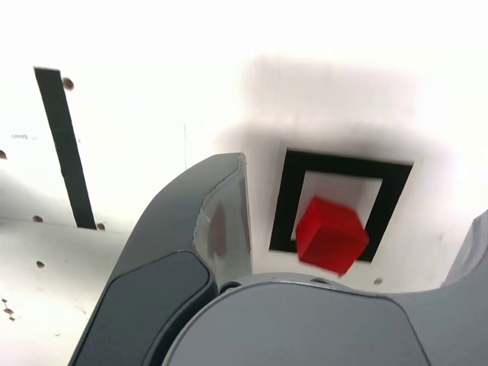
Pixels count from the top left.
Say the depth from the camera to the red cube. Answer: 21.9 centimetres.
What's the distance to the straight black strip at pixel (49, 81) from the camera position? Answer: 21.9 centimetres.
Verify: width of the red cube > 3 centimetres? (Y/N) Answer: Y.
